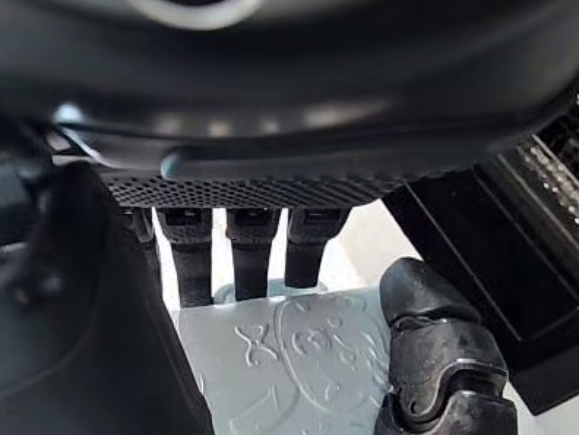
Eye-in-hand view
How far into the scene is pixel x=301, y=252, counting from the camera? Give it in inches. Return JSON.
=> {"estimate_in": 5.1}
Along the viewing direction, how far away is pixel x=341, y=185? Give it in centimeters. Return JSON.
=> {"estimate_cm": 8.2}
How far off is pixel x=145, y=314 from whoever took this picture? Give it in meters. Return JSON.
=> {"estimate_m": 0.064}
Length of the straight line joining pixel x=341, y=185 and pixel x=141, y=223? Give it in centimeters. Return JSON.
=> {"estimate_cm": 4.9}
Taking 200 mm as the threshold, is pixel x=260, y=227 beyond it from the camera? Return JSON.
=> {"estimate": false}
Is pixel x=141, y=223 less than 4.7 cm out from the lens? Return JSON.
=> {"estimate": false}
